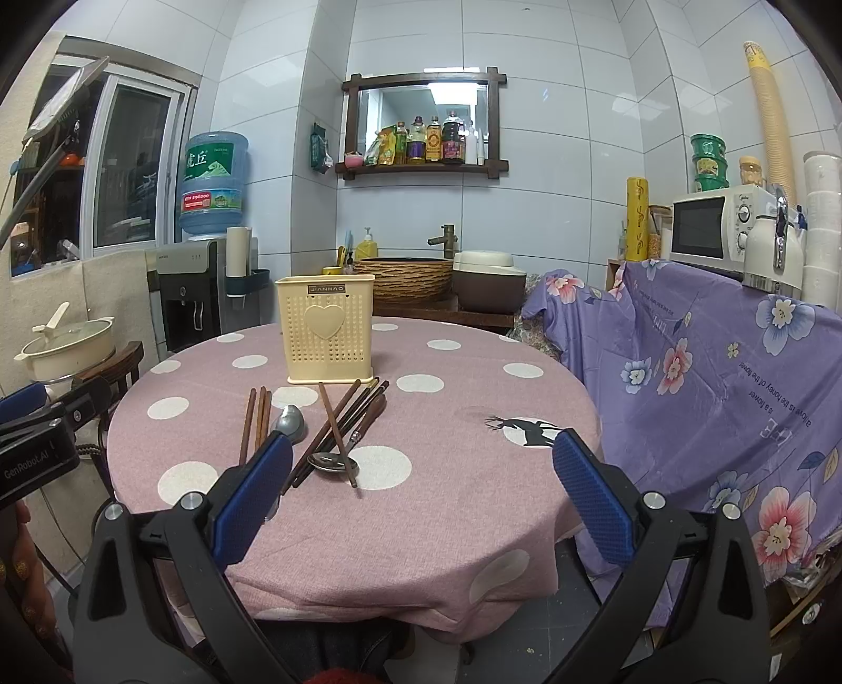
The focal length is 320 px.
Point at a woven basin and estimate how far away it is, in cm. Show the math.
Position in the image: (401, 279)
Edge pixels: (403, 258), (403, 302)
Span in pixels = 302 - 258 = 44 px
Physical span ≈ 14.7 cm
Distance = focal length · physical span / span in pixels = 320 · 14.7 / 44 = 106.9 cm
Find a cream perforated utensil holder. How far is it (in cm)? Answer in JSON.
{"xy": [326, 312], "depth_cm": 43.9}
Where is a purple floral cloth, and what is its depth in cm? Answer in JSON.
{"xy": [679, 421], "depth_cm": 57.3}
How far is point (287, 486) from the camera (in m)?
0.250
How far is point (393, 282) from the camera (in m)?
1.046
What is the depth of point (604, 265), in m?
1.298
